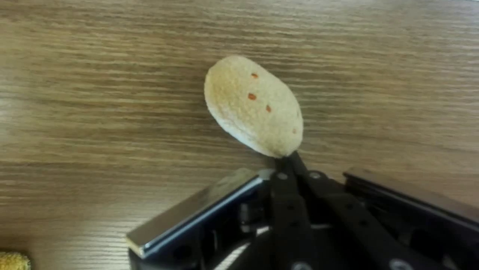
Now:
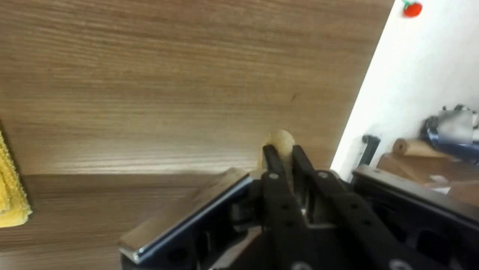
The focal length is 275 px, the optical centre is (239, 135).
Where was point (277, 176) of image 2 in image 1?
on the gripper
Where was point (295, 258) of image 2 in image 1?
on the gripper
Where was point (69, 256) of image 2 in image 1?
out of view
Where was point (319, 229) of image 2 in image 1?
on the gripper
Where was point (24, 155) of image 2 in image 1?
out of view
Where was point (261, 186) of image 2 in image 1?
on the gripper
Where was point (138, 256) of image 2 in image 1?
on the gripper
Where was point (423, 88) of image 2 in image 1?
out of view
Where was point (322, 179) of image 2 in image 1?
on the gripper
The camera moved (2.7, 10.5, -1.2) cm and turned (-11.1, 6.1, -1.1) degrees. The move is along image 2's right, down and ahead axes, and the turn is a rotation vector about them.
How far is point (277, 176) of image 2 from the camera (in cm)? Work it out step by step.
Same point in image 1: it moves with the camera, so can't triangulate
Estimated depth ≈ 12.4 cm
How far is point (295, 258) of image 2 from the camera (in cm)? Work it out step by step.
Same point in image 1: it moves with the camera, so can't triangulate
Estimated depth ≈ 7.2 cm
